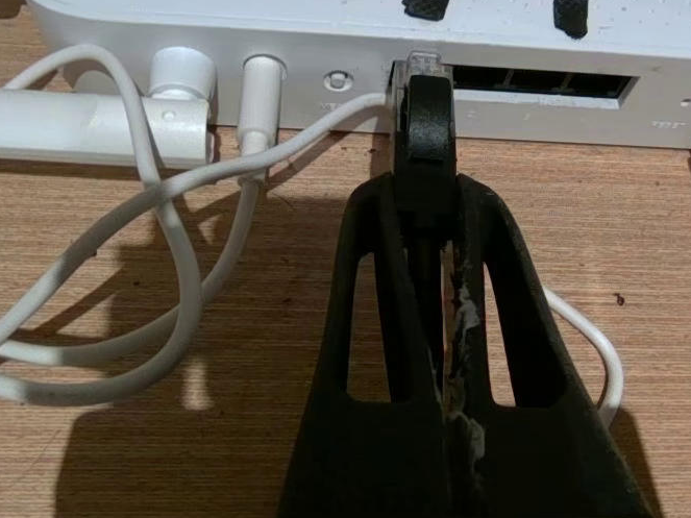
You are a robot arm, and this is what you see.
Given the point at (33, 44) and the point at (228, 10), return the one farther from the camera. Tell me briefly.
The point at (33, 44) is the farther one.
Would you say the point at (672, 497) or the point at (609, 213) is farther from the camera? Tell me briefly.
the point at (609, 213)
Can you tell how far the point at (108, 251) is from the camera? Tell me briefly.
It's roughly 14.3 cm from the lens.
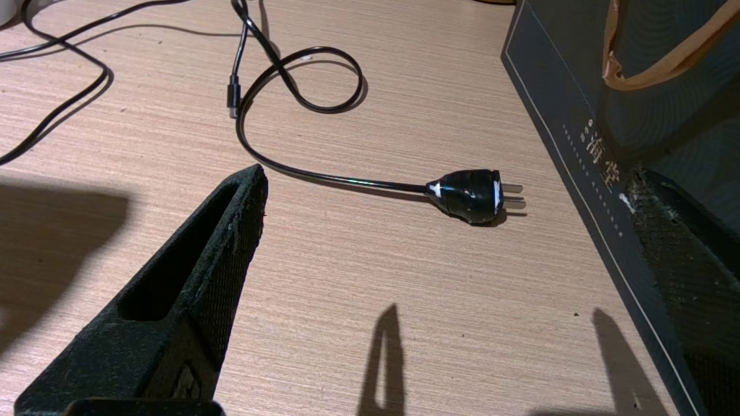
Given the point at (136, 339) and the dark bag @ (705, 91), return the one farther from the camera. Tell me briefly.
The dark bag @ (705, 91) is the farther one.
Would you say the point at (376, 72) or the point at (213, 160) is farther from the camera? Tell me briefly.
the point at (376, 72)
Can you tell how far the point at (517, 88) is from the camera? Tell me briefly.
It's roughly 36.2 cm from the lens.
